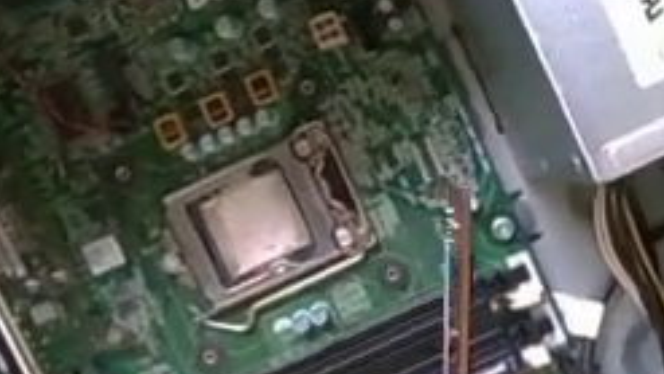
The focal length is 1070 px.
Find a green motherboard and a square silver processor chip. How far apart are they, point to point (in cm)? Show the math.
Green motherboard: at (186, 160), depth ≈ 38.3 cm
Square silver processor chip: at (270, 221), depth ≈ 38.6 cm
Offset across the image ≈ 3.7 cm
Depth offset = 38.6 - 38.3 = 0.3 cm
Distance = √(offset across the image² + depth offset²) = √(3.7² + 0.3²) = 3.7 cm
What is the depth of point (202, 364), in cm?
39.6
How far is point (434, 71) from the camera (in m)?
0.384
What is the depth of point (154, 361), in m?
0.397
